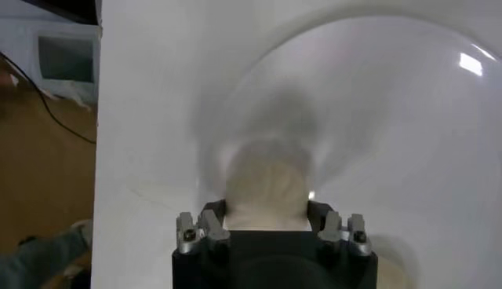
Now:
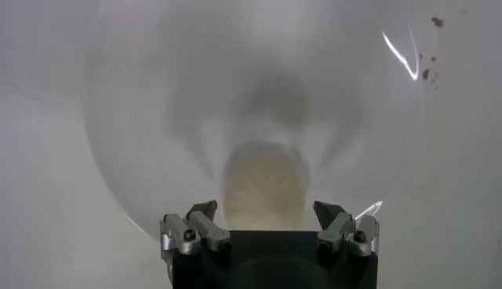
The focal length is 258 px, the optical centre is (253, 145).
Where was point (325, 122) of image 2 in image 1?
[432, 207]
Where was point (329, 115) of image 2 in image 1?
[437, 199]
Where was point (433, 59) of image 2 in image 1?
out of view
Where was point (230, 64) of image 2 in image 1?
[328, 157]
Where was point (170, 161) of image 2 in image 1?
hidden
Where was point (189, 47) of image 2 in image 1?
[288, 145]
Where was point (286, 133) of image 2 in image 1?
[389, 221]
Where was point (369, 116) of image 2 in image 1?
[487, 197]
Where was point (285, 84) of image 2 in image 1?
[385, 171]
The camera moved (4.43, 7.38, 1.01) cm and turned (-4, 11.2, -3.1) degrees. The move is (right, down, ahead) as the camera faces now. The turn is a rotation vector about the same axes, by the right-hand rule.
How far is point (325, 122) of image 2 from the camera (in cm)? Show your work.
Match in image 1: (432, 207)
Lens distortion: small
Without the rotation = (432, 207) rotated by (4, -11.2, 3.1) degrees = (361, 190)
Parallax in y = 190 - 122 = 68 px
Pixels from centre = 190 - 145 = 45 px
Depth = (focal length * move down - pixels from centre * move ahead) / parallax = (258 * 7.38 - 45 * 1.01) / 68 = (1904.04 - 45.45) / 68 = 1858.59 / 68 = 27.3 cm
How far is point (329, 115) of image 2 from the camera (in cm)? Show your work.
Match in image 1: (437, 199)
Lens distortion: small
Without the rotation = (437, 199) rotated by (4, -11.2, 3.1) degrees = (366, 183)
Parallax in y = 183 - 115 = 68 px
Pixels from centre = 183 - 145 = 38 px
Depth = (focal length * move down - pixels from centre * move ahead) / parallax = (258 * 7.38 - 38 * 1.01) / 68 = (1904.04 - 38.38) / 68 = 1865.66 / 68 = 27.4 cm
